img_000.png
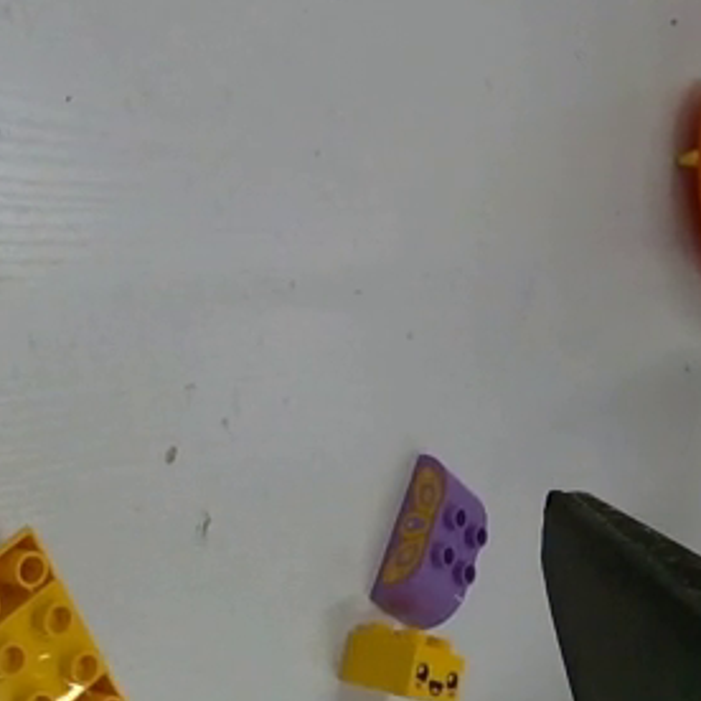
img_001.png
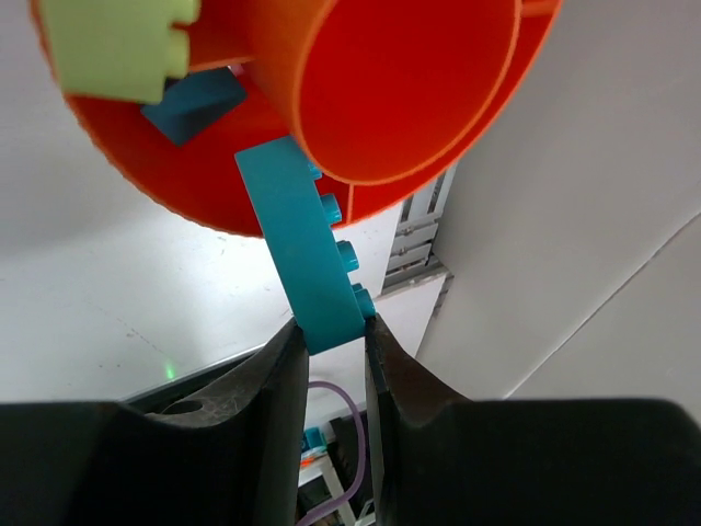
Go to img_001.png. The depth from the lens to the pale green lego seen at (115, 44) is 7.7 cm.
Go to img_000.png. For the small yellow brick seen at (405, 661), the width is 2.4 cm.
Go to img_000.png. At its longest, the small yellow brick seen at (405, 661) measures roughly 4.5 cm.
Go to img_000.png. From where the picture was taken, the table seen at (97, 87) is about 29.5 cm away.
